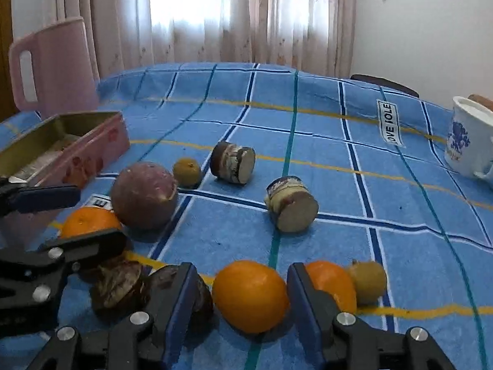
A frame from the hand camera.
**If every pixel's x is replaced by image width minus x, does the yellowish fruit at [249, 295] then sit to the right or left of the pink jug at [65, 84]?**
left

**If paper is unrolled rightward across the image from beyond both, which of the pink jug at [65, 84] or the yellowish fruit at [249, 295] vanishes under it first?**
the pink jug

